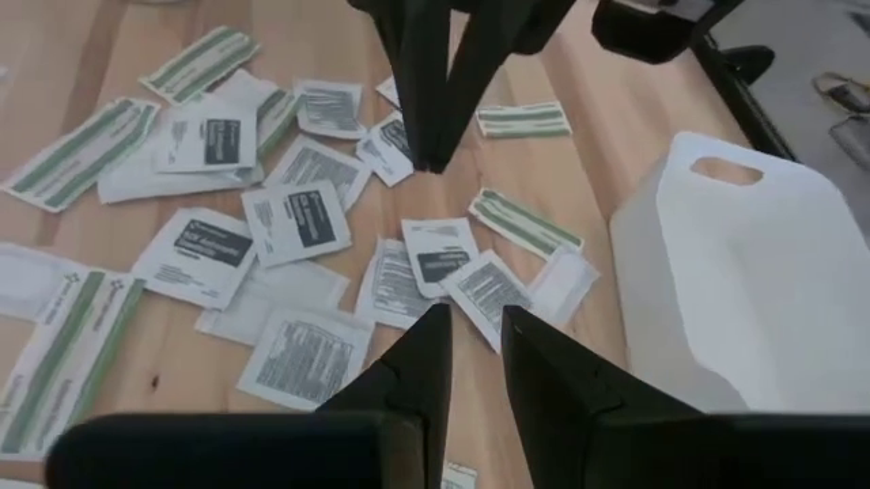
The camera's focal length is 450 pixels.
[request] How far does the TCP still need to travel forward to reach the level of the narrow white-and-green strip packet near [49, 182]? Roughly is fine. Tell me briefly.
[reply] Approx. 14 cm.
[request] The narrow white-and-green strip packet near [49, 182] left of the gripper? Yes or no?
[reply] Yes
